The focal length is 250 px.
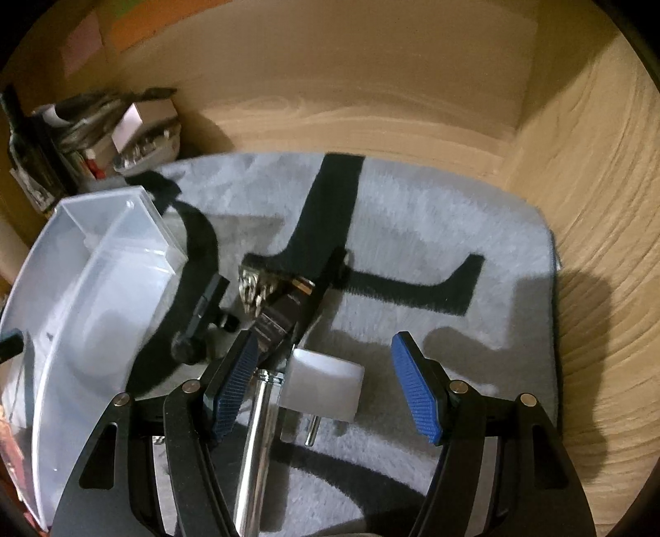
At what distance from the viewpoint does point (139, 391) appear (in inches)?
5.14

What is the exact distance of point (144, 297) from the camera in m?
0.17

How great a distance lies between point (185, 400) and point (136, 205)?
0.452 feet

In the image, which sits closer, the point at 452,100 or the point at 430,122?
the point at 452,100

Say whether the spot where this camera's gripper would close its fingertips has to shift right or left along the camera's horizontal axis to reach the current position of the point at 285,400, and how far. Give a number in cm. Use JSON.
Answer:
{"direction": "left", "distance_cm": 1.8}

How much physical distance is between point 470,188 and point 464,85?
122 millimetres

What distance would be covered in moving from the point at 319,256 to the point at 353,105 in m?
0.19

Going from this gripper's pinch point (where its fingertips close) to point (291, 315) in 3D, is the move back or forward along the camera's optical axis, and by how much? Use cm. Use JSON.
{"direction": "forward", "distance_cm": 1.9}

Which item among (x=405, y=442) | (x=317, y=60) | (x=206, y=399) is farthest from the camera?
(x=317, y=60)

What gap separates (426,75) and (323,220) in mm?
192

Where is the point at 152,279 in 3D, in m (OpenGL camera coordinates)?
(-0.145, -0.004, -0.180)

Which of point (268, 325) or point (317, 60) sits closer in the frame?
point (268, 325)

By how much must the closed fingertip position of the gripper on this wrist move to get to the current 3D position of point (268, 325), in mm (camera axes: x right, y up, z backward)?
(-33, 7, -16)

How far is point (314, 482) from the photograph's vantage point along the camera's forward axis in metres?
0.10

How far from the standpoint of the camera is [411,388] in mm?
83

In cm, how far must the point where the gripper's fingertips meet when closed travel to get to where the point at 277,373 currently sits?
3.3

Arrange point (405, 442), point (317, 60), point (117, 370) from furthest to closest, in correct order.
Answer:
1. point (317, 60)
2. point (117, 370)
3. point (405, 442)

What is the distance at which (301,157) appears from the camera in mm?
246

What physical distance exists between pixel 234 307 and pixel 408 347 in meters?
0.12

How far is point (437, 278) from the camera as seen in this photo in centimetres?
16.6

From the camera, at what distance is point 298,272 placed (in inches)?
6.93

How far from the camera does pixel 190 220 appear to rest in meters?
0.21

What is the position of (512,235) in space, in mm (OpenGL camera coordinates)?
(149, 31, -159)

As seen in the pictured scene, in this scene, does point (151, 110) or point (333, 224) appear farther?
point (151, 110)

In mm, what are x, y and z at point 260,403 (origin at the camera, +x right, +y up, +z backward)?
(-33, -68, -120)

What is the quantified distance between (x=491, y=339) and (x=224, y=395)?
6.21 inches

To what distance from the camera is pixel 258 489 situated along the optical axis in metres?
0.09
